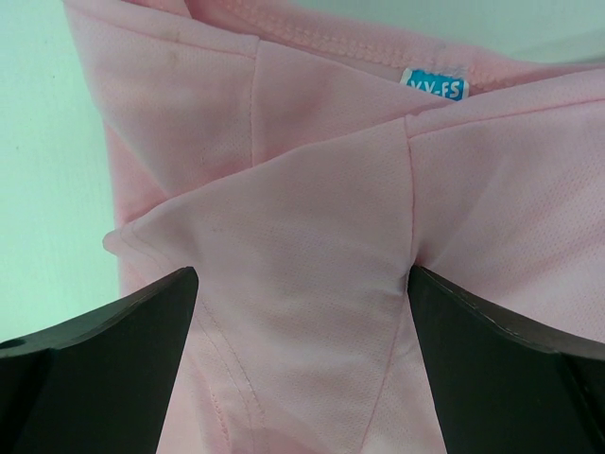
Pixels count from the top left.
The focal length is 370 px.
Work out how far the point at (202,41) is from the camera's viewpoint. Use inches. Around 5.5 inches.
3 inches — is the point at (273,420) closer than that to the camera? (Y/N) N.
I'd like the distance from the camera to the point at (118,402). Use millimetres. Around 89 millimetres.
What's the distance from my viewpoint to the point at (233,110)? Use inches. Around 5.7 inches.
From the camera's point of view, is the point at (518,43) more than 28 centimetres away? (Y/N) N.
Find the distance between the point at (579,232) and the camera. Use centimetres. Around 13.5 centimetres.
